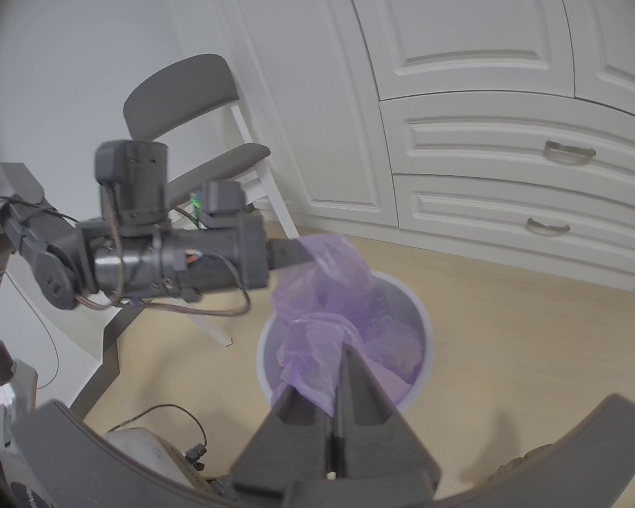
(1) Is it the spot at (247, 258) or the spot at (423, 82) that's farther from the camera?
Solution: the spot at (423, 82)
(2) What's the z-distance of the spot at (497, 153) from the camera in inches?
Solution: 11.2 in
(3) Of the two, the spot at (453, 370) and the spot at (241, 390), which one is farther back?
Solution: the spot at (241, 390)
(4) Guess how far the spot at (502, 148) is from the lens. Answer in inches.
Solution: 10.7 in
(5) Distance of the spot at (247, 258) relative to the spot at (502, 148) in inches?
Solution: 18.8 in
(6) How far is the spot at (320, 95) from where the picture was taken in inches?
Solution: 17.1 in
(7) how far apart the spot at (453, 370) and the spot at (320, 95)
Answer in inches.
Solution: 28.1 in
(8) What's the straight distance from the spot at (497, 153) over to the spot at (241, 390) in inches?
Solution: 31.7 in
